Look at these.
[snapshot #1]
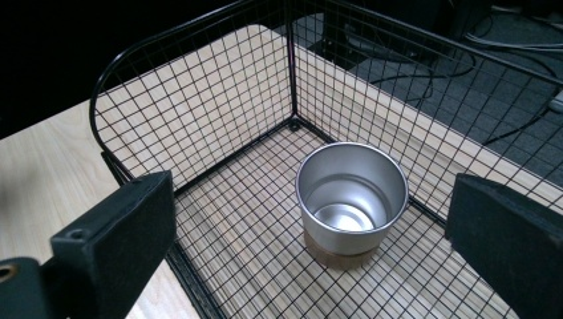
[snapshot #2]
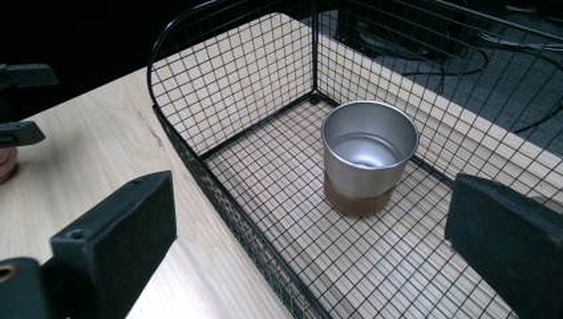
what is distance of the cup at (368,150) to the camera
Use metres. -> Depth: 0.300 m.
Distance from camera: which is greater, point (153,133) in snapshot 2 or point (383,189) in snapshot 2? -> Point (153,133) in snapshot 2 is deeper.
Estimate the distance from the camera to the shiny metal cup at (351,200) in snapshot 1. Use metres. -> Approximately 0.276 m.
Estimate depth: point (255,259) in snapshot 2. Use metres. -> Approximately 0.260 m.
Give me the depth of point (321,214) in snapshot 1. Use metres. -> Point (321,214) in snapshot 1 sits about 0.282 m away.
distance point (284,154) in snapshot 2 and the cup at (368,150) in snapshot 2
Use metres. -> Close to 0.099 m.
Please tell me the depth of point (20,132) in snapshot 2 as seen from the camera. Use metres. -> I'd estimate 0.269 m.
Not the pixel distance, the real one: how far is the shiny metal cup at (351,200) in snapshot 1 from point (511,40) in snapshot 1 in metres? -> Just about 1.827 m.
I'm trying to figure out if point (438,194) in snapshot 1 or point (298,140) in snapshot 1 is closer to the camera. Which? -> Point (438,194) in snapshot 1 sits closer.
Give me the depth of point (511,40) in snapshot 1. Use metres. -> 1.520 m or so.
